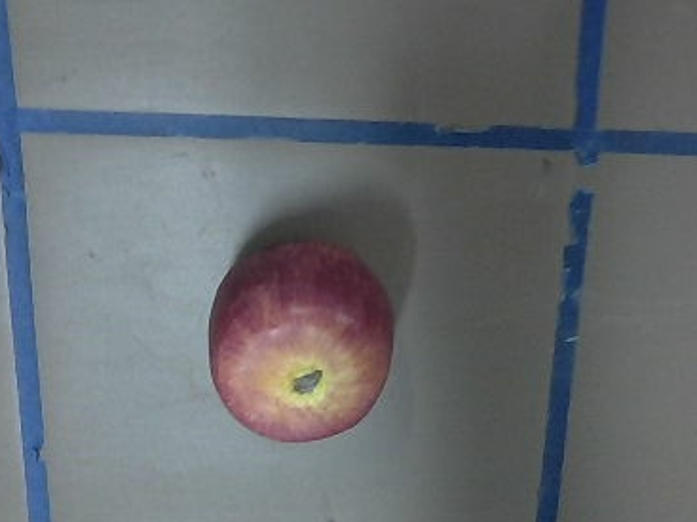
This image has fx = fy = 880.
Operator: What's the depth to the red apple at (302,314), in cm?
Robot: 32.2 centimeters
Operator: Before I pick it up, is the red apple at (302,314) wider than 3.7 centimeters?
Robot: yep
